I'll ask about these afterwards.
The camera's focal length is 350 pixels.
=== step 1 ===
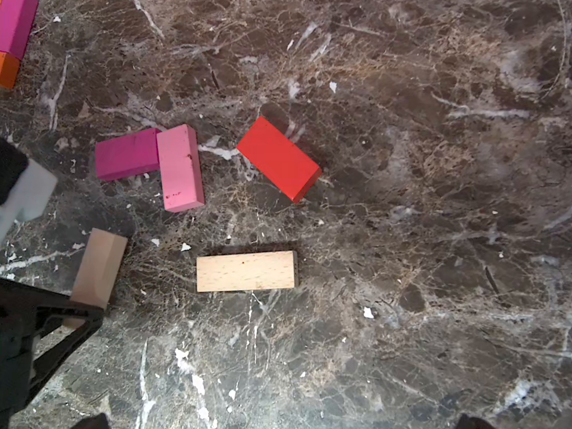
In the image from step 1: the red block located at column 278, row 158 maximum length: 6.3 cm.
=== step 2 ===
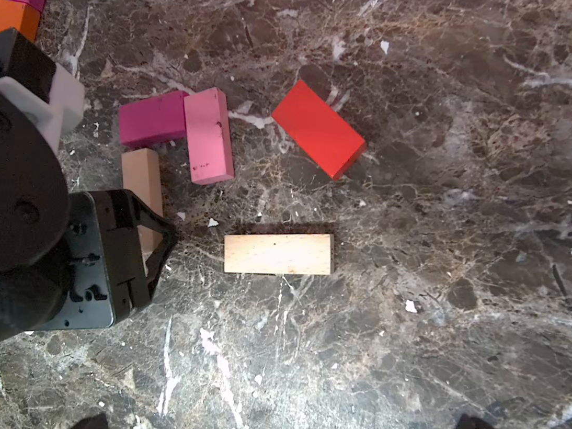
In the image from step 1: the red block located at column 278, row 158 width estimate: 3.0 cm.
